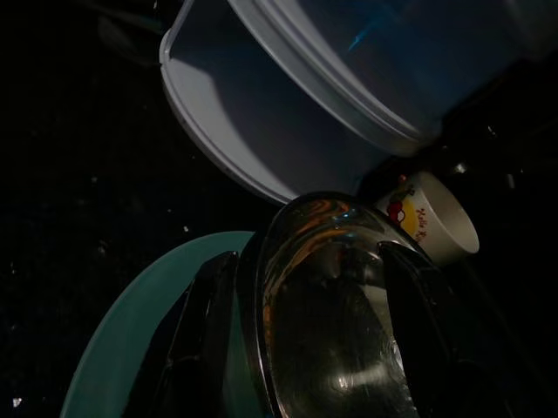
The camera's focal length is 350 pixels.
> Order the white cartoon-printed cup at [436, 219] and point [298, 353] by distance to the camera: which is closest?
point [298, 353]
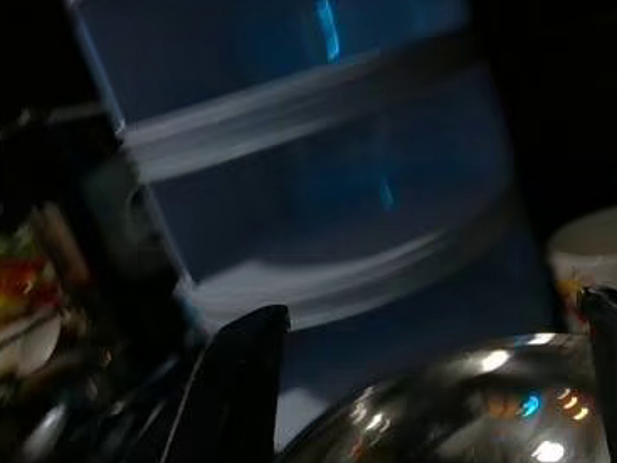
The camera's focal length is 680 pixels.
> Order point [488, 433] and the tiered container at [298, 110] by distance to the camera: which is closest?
point [488, 433]
